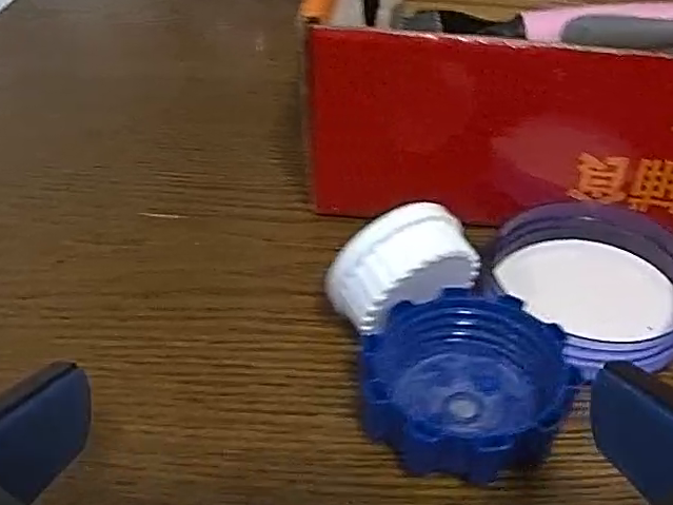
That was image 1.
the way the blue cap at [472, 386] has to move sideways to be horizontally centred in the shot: left.
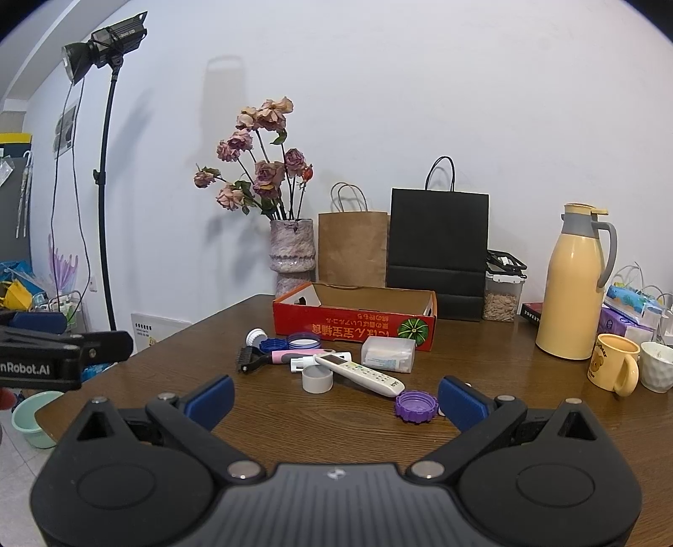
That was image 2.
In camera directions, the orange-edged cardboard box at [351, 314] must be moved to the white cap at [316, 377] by 5.9 cm left, 9.0 cm down and 13.9 cm back.
